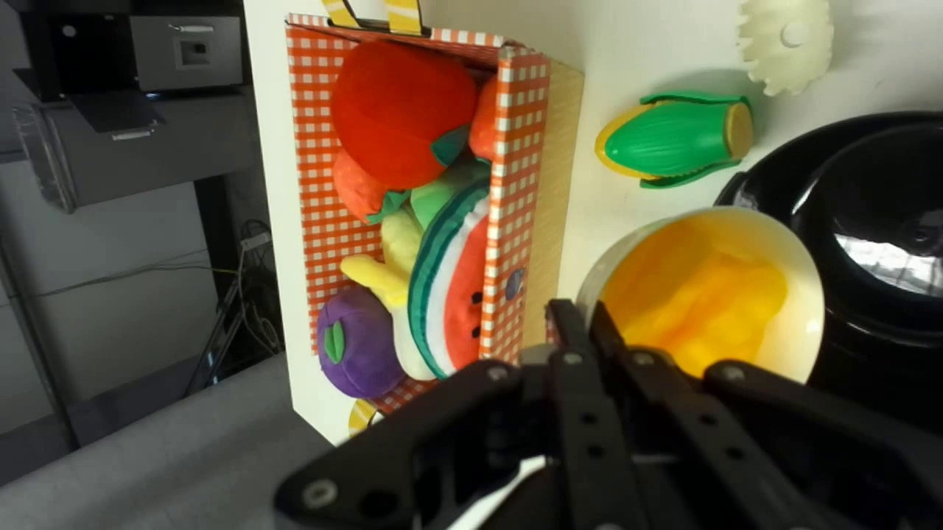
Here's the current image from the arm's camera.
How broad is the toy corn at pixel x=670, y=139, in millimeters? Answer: 46 mm
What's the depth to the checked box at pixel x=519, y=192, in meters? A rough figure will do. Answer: 0.28 m
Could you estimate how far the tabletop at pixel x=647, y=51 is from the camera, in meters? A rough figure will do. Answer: 0.29 m
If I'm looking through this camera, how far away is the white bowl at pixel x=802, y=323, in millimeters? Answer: 186 mm
